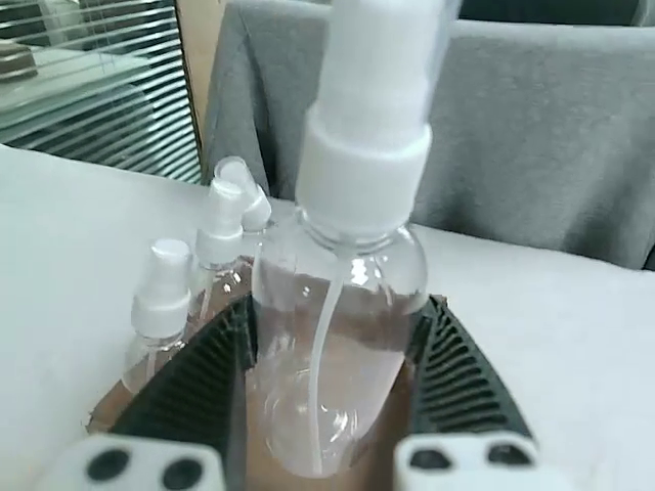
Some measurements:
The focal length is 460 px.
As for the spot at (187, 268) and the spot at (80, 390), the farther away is the spot at (80, 390).
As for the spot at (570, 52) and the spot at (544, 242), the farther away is the spot at (544, 242).
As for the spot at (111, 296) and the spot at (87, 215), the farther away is the spot at (87, 215).
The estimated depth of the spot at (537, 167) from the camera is 0.431 m.
